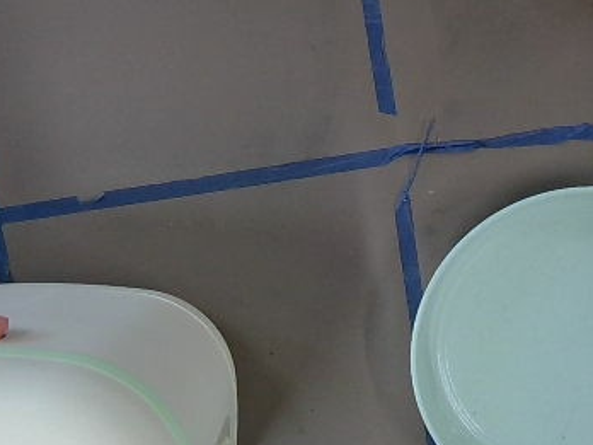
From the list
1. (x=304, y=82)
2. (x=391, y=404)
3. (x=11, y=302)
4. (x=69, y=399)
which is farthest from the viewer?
(x=391, y=404)

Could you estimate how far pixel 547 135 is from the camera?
44.2cm

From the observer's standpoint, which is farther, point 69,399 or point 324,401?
point 324,401

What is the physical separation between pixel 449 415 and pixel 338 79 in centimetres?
20.8

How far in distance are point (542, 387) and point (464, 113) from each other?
6.73 inches

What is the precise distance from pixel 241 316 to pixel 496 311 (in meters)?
0.154

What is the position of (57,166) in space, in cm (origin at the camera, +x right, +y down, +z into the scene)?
(-14.0, -3.3, 48.1)

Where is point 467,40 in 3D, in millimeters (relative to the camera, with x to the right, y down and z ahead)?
(96, -103, 438)

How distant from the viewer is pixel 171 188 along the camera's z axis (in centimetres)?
47.5

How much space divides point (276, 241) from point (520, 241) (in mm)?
143

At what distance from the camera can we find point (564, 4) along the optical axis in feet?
1.404

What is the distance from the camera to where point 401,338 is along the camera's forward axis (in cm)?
47.6

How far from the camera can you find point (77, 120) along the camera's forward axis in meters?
0.474

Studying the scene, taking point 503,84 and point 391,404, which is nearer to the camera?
point 503,84

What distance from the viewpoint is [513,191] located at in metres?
0.451

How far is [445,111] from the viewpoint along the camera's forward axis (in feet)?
1.467

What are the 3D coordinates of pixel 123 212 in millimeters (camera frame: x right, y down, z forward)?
(-102, -6, 481)

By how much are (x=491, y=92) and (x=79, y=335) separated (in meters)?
0.255

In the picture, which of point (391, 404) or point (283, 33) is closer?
point (283, 33)

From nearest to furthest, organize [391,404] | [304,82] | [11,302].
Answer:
[11,302] → [304,82] → [391,404]

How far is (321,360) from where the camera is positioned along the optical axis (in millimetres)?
484

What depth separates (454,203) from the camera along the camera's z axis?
456mm

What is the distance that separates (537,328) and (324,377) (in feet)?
0.436
